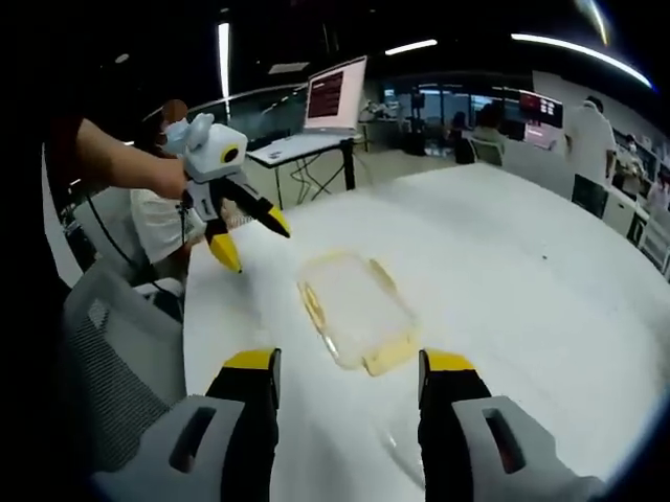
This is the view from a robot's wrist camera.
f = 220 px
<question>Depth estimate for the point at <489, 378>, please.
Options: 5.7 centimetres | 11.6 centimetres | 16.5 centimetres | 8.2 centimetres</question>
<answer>16.5 centimetres</answer>
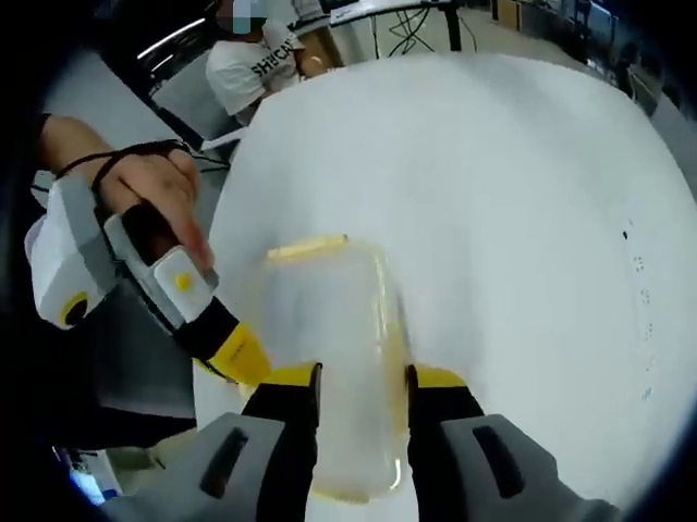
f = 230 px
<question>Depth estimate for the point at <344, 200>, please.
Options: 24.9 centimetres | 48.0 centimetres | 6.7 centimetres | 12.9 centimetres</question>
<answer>24.9 centimetres</answer>
